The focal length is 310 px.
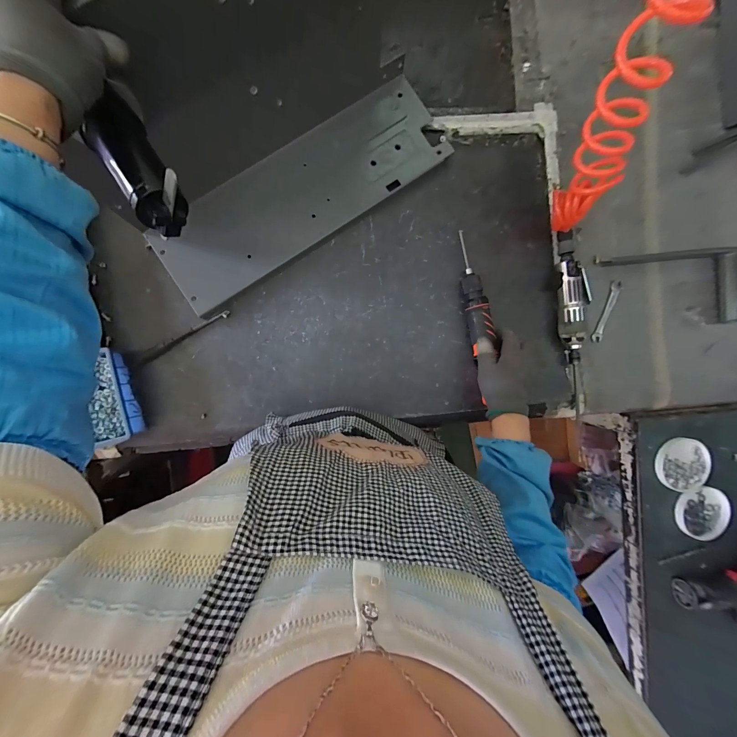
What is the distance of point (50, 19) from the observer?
242 mm

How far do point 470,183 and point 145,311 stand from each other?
23.86 inches

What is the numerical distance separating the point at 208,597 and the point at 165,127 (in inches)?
19.50

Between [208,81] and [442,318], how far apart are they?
456 millimetres

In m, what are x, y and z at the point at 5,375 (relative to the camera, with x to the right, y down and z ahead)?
(-0.211, 0.004, 0.183)

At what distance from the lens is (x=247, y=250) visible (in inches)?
20.50

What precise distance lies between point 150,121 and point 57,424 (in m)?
0.371

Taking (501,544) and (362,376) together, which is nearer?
(501,544)

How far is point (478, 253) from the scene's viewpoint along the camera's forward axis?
1.888 feet

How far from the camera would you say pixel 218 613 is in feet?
0.511

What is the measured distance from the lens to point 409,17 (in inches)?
22.21

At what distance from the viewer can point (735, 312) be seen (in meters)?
0.651

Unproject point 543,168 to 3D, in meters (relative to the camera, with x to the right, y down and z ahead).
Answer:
(0.329, -0.377, 0.592)

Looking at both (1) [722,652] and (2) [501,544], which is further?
(1) [722,652]

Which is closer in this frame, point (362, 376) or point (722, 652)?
point (362, 376)

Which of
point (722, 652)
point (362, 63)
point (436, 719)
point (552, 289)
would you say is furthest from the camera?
point (722, 652)

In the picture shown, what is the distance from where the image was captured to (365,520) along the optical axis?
0.227m

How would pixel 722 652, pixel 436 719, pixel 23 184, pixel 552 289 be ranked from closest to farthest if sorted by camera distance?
pixel 436 719 < pixel 23 184 < pixel 552 289 < pixel 722 652

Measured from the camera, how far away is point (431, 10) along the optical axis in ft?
1.874

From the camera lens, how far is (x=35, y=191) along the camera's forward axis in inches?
8.74

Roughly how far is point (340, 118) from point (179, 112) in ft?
0.871

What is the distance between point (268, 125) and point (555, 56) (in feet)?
1.846

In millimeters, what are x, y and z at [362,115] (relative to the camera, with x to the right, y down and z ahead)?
(-11, -436, 543)
